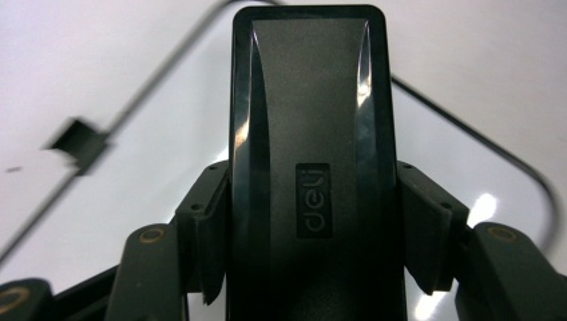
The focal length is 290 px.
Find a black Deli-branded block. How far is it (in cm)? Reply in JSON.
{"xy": [316, 246], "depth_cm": 7.4}
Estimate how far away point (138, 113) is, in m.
0.119
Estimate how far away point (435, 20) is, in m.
0.128
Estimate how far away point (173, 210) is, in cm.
11.2
